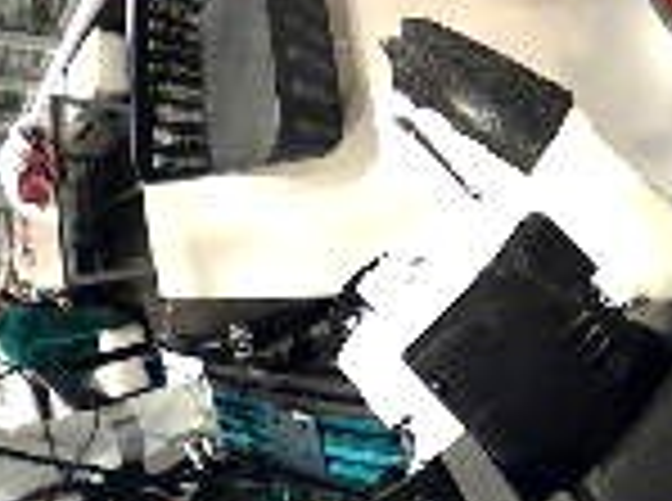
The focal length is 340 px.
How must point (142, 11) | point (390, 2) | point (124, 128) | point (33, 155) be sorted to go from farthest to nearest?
point (124, 128) → point (33, 155) → point (142, 11) → point (390, 2)

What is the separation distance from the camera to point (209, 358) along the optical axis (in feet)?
1.765

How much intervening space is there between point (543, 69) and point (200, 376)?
61.4cm

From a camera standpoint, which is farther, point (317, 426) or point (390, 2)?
point (317, 426)

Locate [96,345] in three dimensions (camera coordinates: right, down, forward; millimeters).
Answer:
(-1478, 699, 1858)

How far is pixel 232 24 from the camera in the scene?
0.454m

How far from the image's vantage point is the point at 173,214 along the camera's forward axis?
0.622 metres

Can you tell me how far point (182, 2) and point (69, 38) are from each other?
266.7cm

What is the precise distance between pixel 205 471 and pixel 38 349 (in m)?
1.840

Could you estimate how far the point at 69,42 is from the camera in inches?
73.24

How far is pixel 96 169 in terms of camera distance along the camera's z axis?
222.7 centimetres

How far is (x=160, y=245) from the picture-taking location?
667mm

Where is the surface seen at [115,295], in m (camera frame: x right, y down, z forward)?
(-1.693, 0.436, 2.341)

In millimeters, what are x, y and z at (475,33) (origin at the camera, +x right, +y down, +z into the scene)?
(157, -209, 300)

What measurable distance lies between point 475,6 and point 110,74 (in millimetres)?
2162

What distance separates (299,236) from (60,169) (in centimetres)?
141.4

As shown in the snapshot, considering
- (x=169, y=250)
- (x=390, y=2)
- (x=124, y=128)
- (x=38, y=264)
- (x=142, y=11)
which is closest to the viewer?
(x=390, y=2)

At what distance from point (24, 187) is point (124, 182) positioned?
0.864 meters

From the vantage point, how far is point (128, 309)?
7.276 feet

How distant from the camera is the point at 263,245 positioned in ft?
1.648

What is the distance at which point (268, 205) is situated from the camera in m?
0.485

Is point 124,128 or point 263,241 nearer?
point 263,241

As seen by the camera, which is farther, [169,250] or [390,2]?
[169,250]
